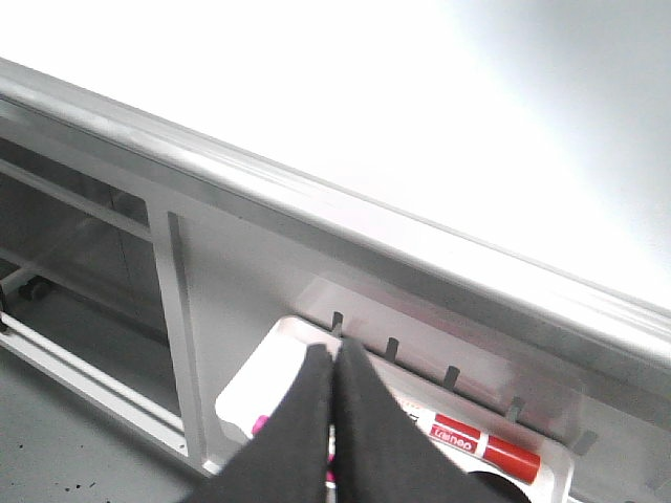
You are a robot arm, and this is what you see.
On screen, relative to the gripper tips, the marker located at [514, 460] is lower.
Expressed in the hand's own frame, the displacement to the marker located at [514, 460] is 10.1cm right, 15.1cm down and 13.3cm forward.
